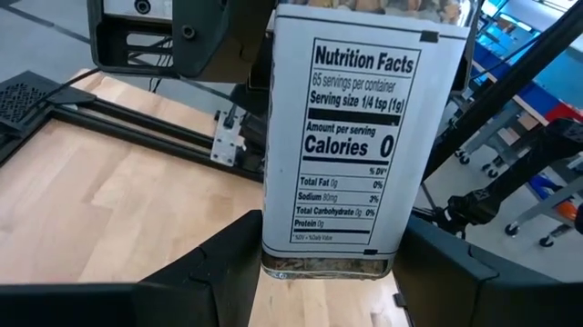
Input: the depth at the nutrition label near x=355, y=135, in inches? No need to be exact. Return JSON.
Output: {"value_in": 3}
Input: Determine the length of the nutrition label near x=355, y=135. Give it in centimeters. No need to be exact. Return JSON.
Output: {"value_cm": 6}
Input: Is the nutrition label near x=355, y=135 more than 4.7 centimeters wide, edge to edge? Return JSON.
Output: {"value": false}
